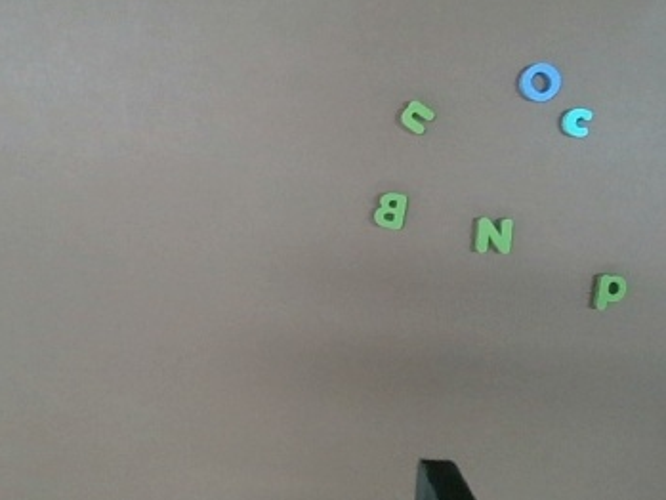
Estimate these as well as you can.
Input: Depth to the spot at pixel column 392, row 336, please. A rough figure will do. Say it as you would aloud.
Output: Six hundred eighty-nine millimetres
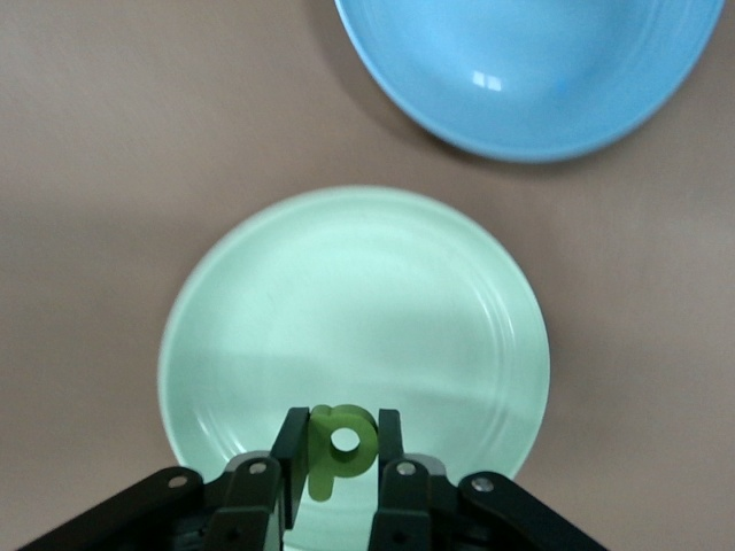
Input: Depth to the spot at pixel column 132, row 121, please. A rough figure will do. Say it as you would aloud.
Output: Two hundred twenty-two millimetres
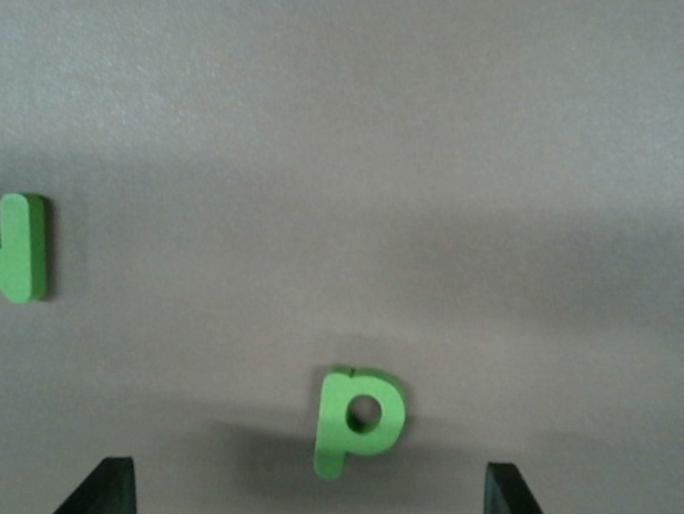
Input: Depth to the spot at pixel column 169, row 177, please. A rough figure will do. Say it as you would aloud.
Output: One hundred sixty-nine millimetres
